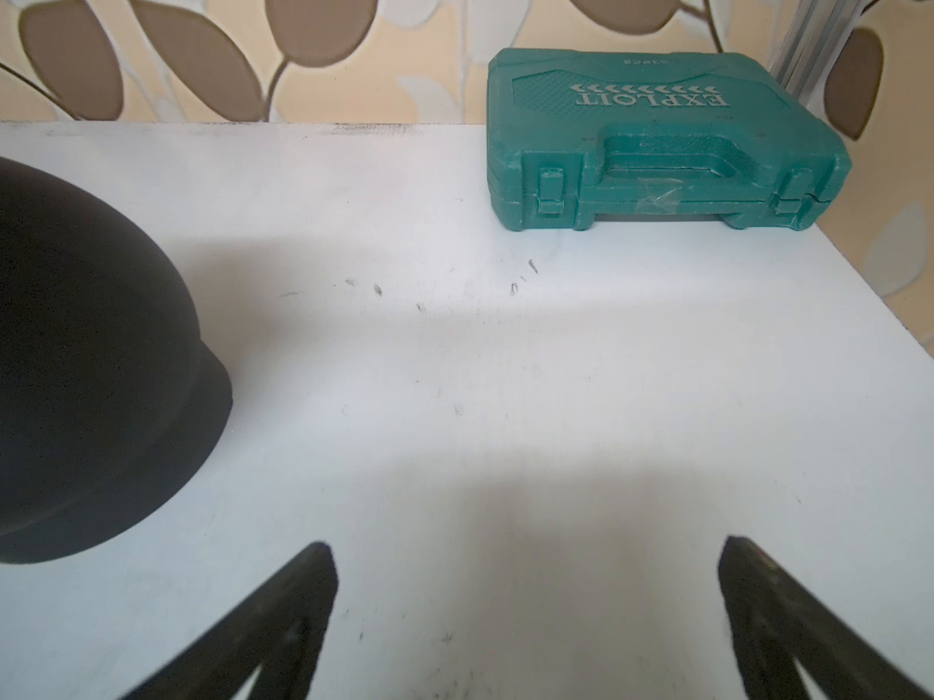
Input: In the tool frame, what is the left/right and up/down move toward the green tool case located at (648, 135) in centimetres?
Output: right: 8.3 cm / up: 8.7 cm
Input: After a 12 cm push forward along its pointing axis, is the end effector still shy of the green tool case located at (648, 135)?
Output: yes
